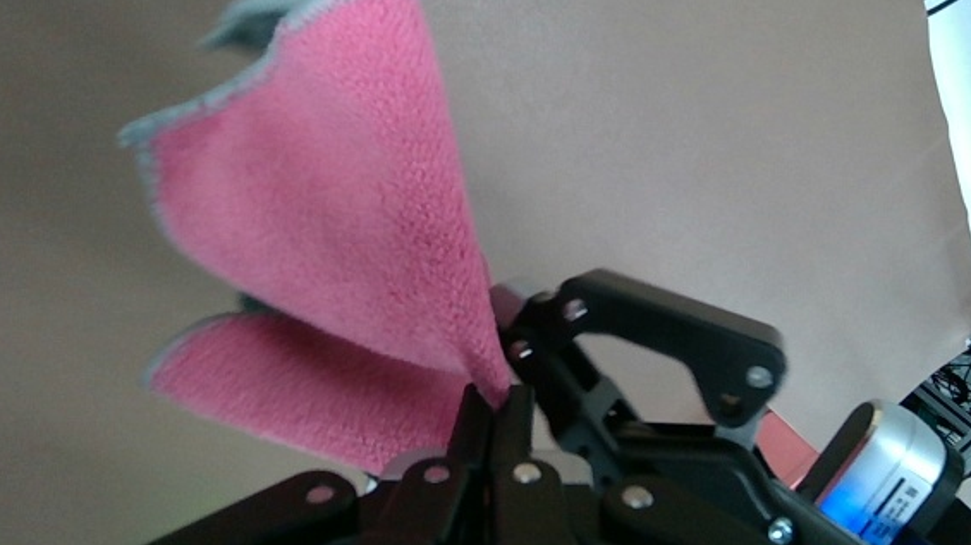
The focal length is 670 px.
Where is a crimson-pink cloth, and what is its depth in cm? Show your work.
Position in the image: (306, 179)
Endpoints: (257, 63), (348, 461)
Size in the image = √((348 − 257)² + (461 − 63)²) = 408 px
Physical size ≈ 10.7 cm
Depth = focal length × physical size ÷ size in the image = 670 × 10.7 ÷ 408 = 17.6 cm
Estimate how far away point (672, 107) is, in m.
0.591
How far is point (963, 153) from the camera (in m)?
0.827
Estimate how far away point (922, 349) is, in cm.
103.6
